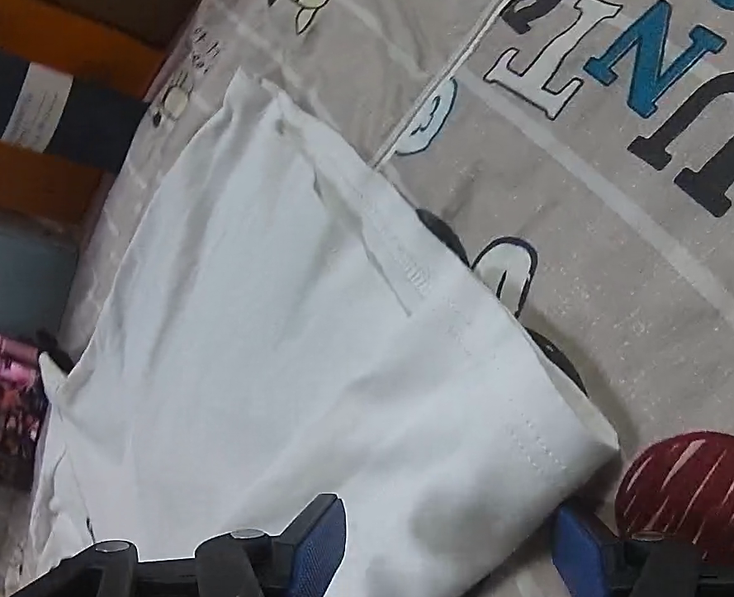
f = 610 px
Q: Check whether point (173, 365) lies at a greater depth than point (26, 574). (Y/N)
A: N
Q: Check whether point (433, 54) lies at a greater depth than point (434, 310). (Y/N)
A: Y
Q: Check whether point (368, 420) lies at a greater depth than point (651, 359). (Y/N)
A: Y
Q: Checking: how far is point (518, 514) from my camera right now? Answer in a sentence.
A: Seen from the camera, point (518, 514) lies at a depth of 152 millimeters.
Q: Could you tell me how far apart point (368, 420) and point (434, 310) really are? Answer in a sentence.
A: The Euclidean distance from point (368, 420) to point (434, 310) measures 45 millimeters.
